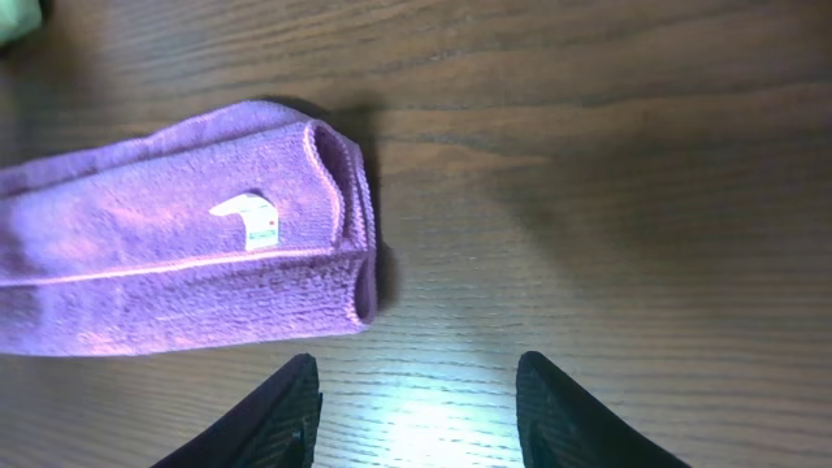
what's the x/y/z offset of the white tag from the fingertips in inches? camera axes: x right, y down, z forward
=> (-3.0, -1.9, 4.1)
